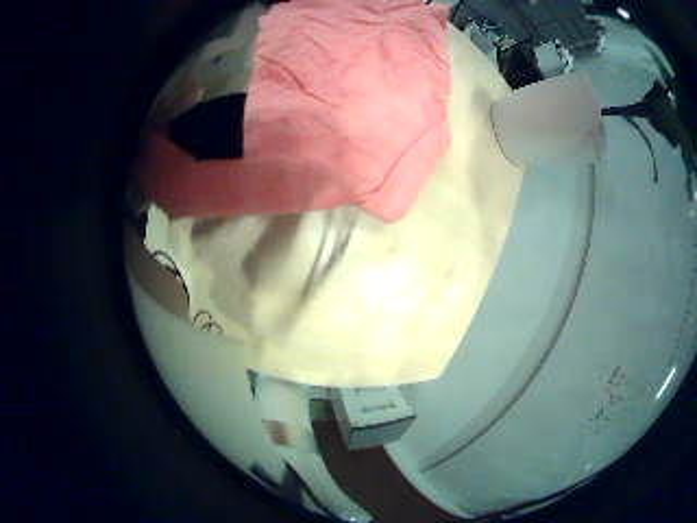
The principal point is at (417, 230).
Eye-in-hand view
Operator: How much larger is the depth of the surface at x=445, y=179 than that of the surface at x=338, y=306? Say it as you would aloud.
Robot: six centimetres
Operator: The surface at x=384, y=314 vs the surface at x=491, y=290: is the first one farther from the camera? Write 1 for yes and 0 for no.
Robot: 0
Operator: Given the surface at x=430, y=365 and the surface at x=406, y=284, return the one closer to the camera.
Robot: the surface at x=406, y=284
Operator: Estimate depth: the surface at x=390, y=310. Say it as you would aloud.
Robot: twenty-two centimetres
